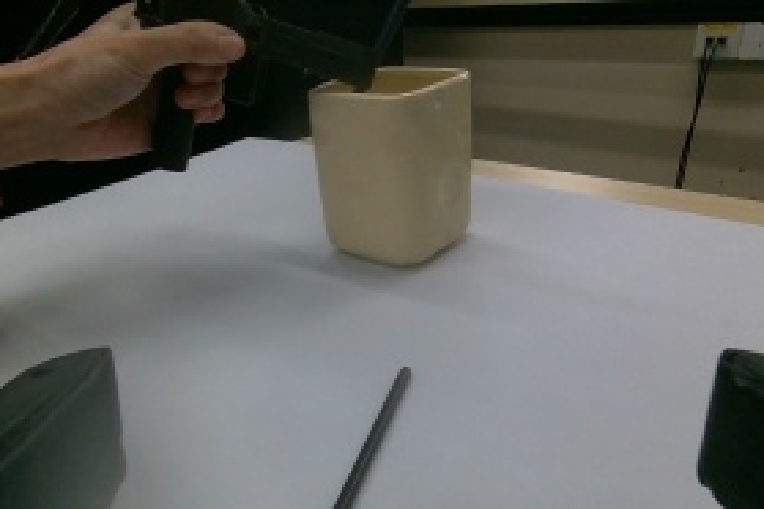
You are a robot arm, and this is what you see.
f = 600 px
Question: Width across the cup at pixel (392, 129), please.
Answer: 0.098 metres

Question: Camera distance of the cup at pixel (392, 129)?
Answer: 0.336 metres

